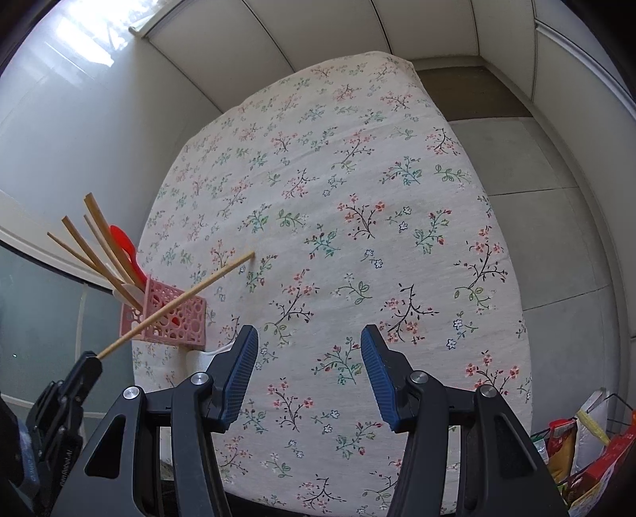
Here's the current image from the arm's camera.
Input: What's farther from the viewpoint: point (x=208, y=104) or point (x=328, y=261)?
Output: Of the two, point (x=208, y=104) and point (x=328, y=261), the farther is point (x=208, y=104).
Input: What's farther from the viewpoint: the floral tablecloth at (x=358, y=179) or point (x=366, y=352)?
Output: Of the two, the floral tablecloth at (x=358, y=179) and point (x=366, y=352), the farther is the floral tablecloth at (x=358, y=179).
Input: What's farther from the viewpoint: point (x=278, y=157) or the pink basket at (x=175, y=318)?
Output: Of the two, point (x=278, y=157) and the pink basket at (x=175, y=318), the farther is point (x=278, y=157).
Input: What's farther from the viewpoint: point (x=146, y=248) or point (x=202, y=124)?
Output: Of the two, point (x=146, y=248) and point (x=202, y=124), the farther is point (x=202, y=124).
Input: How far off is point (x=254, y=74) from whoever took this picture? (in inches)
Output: As far as I can tell, point (x=254, y=74) is 30.1 in from the camera.
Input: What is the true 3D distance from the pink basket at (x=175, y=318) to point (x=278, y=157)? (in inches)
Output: A straight line from the pink basket at (x=175, y=318) to point (x=278, y=157) would be 11.3 in long.
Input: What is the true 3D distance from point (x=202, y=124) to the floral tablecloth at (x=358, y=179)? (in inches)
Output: A straight line from point (x=202, y=124) to the floral tablecloth at (x=358, y=179) would be 35.9 in long.
